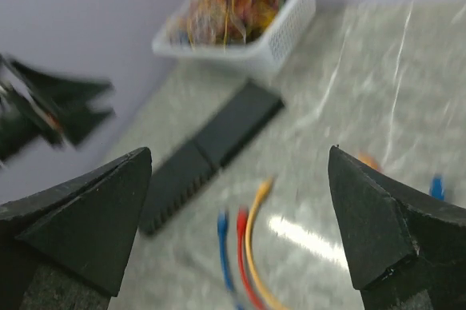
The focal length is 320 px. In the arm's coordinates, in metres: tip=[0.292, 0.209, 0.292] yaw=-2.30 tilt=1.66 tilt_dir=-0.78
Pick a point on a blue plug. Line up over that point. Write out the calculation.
Blue plug: pixel (439, 186)
Spot straight below the gripper: (380, 304)
Offset right in the image ≈ 0.095 m
Offset up in the image ≈ 0.095 m
Image right, in the arm's axes = (cos(yaw), sin(yaw)) = (cos(-2.30), sin(-2.30)) = (-0.666, -0.746)
Image up, in the arm's axes = (-sin(yaw), cos(yaw)) = (0.746, -0.666)
Move = offset right × image right + offset up × image up = 0.095 × (-0.666, -0.746) + 0.095 × (0.746, -0.666) = (0.008, -0.134) m
Goal = tip + move = (0.292, 0.209) + (0.008, -0.134) = (0.300, 0.075) m
Distance to move = √(0.008² + (-0.134)²) = 0.134 m
Lined up before moving (within 0.02 m)? 0.134 ≥ 0.02, so no
